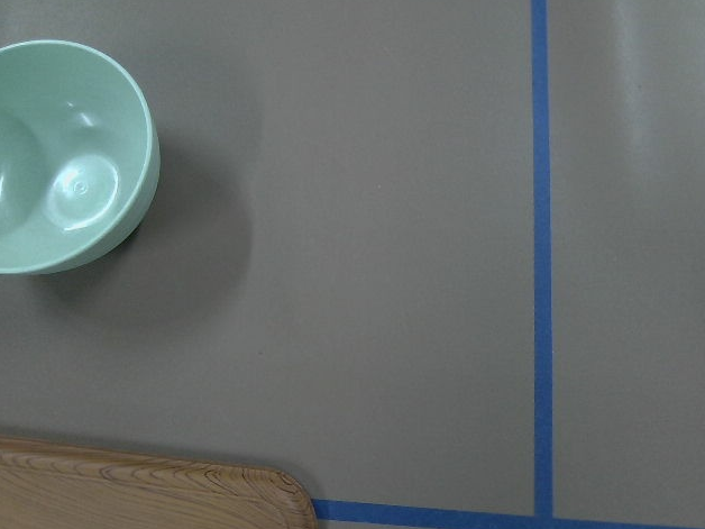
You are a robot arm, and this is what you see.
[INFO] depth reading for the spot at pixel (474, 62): 343 mm
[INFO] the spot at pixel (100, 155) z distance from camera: 324 mm
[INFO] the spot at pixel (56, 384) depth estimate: 301 mm
